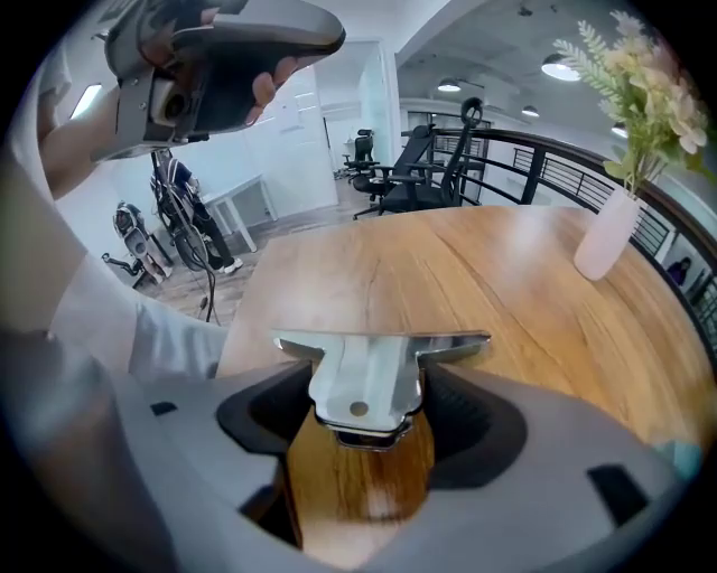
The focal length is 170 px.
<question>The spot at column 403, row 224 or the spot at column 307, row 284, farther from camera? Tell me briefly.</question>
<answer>It would be the spot at column 403, row 224.</answer>
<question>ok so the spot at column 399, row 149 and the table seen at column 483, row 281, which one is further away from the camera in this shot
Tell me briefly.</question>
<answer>Probably the spot at column 399, row 149.</answer>
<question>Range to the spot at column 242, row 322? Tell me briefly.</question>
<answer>15 cm.</answer>
